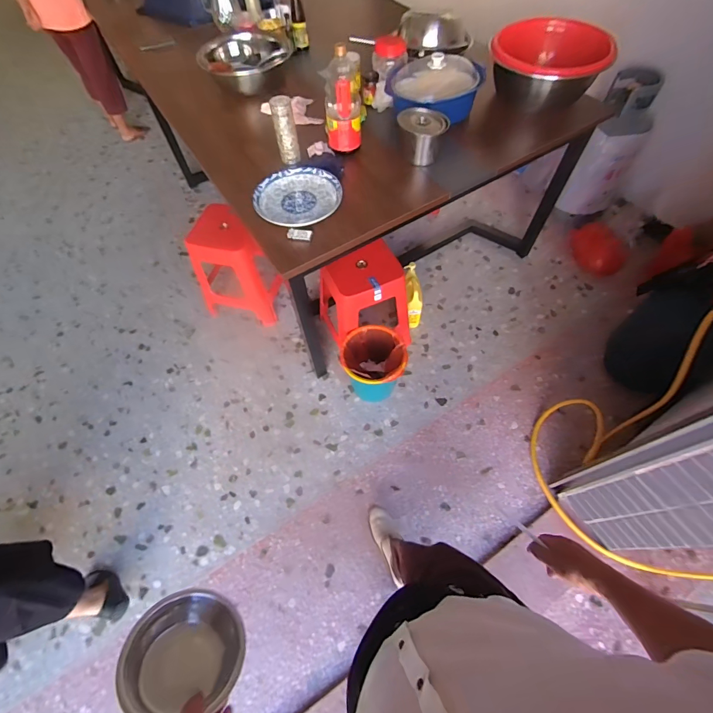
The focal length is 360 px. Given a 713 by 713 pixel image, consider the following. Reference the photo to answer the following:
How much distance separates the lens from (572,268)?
6.304 ft

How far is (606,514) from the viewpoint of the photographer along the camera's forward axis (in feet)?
3.803

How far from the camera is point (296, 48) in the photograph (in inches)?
62.57

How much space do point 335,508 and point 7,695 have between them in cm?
114.5

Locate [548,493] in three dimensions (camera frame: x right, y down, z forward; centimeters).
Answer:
(72.3, 51.4, 135.4)

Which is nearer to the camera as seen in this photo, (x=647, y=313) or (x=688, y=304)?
(x=688, y=304)

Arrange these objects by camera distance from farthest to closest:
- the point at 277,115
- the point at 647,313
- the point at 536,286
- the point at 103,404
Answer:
the point at 536,286 > the point at 103,404 > the point at 647,313 > the point at 277,115

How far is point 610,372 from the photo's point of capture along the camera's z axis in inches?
61.37

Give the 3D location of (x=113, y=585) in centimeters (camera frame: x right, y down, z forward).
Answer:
(-80.9, 76.0, 119.8)

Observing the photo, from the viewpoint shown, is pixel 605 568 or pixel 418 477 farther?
pixel 418 477

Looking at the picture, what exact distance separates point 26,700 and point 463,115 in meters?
2.420

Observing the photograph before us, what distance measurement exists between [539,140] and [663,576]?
163.8 centimetres

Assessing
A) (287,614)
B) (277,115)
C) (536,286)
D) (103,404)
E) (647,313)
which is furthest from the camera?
(536,286)

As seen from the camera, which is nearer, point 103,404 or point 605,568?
point 605,568

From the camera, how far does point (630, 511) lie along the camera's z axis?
105.4cm

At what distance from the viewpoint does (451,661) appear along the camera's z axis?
14.07 inches

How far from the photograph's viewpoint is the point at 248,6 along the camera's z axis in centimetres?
165.2

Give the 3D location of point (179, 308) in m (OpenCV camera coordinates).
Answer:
(-0.937, -0.252, 1.906)

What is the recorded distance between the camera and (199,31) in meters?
1.773

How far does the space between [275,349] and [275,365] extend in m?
0.082

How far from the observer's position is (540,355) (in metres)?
1.704

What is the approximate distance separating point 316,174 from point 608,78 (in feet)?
5.641

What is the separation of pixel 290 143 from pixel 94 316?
4.718 ft
